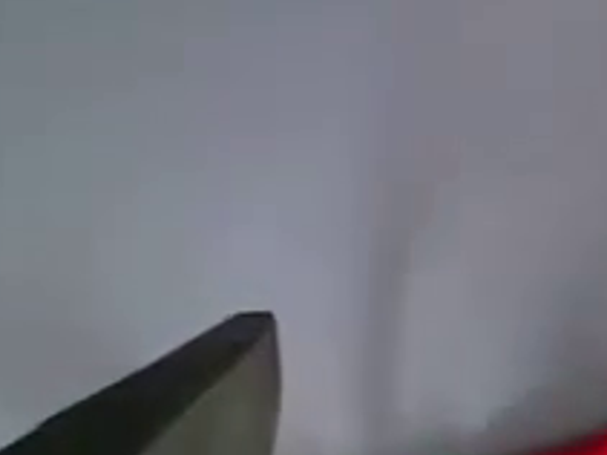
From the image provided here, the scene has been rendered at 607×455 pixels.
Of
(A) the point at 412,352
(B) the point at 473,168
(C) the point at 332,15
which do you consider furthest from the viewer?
(A) the point at 412,352

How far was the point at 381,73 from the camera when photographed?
18.7cm

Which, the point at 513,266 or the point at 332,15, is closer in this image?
the point at 332,15

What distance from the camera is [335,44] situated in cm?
18.3

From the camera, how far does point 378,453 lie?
0.257m

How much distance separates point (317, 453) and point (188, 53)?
0.122 metres

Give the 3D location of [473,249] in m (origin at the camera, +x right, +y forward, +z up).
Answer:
(0.040, 0.215, -0.005)

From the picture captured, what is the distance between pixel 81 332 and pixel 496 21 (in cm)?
11.9

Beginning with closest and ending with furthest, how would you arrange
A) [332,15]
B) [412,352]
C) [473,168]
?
[332,15] < [473,168] < [412,352]

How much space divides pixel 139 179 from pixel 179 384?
0.120m

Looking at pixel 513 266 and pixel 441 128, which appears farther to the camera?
pixel 513 266

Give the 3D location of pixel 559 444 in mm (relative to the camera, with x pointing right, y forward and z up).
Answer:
(73, 259, -62)

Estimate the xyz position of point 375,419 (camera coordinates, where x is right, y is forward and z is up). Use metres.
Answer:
(0.020, 0.249, -0.051)

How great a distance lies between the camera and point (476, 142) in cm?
19.6

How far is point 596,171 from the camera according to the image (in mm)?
202

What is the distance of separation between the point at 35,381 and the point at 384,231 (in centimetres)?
9.2

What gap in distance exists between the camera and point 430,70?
7.33 inches

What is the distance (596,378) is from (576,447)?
2.5 centimetres

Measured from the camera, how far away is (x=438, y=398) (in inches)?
9.66

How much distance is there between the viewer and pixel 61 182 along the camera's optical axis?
201 millimetres

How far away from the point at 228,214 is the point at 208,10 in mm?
48

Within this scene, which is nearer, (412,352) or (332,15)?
(332,15)

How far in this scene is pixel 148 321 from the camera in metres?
0.225
